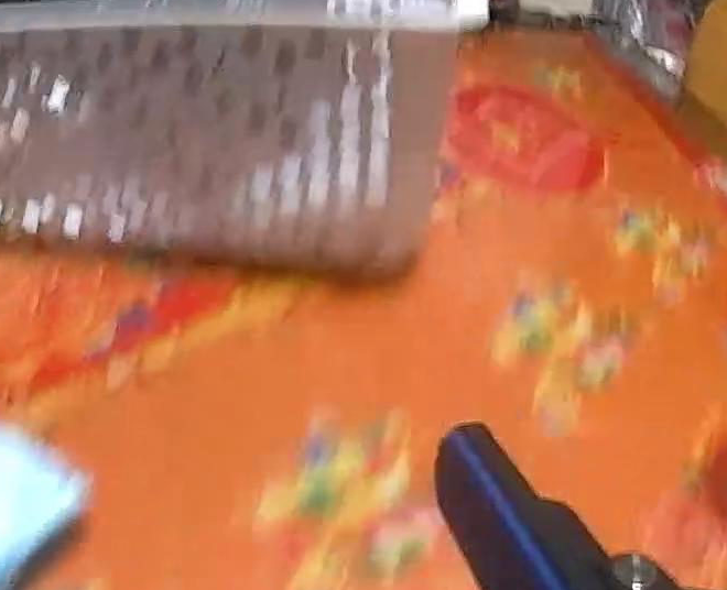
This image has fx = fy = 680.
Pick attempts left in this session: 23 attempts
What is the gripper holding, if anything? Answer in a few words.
Nothing that can be seen
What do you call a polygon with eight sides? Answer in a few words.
An octagon
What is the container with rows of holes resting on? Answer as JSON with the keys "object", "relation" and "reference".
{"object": "container with rows of holes", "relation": "on", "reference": "orange cloth"}
What's the 3D distance the spot at pixel (187, 113) to the surface at (239, 272), in m?
0.085 meters
Please identify which of the surface at (39, 195) and the surface at (302, 84) is nearest the camera.
the surface at (302, 84)
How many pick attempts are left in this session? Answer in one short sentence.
There are 23 attempts left.
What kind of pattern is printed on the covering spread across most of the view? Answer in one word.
Floral
